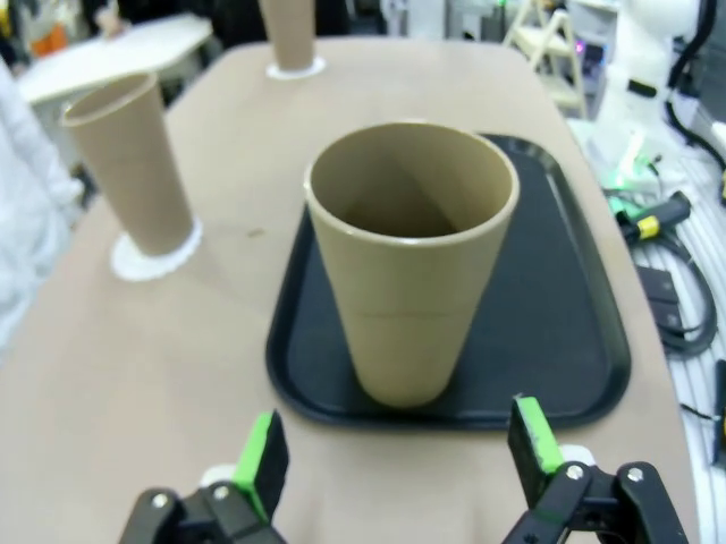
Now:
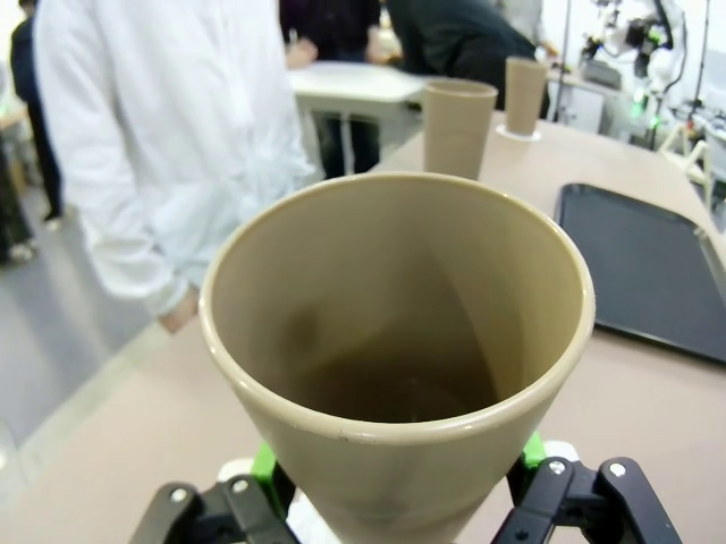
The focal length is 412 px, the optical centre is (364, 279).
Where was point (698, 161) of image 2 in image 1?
[558, 31]
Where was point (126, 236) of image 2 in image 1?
out of view
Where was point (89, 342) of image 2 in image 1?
out of view
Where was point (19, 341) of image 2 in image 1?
out of view
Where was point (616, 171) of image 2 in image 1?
[425, 88]
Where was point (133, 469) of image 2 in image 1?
out of view
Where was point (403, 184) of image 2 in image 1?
moved
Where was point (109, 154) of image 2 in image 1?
out of view
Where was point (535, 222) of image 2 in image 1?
moved
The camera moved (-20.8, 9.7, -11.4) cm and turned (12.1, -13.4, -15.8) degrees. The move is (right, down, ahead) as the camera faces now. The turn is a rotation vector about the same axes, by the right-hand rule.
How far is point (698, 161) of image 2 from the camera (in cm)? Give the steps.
Same point in image 1: (558, 31)
Lens distortion: too large to triangulate
Depth by eye ≈ 147.8 cm
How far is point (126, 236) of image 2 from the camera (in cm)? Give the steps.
Same point in image 1: out of view, so can't triangulate
Depth by eye ≈ 52.2 cm
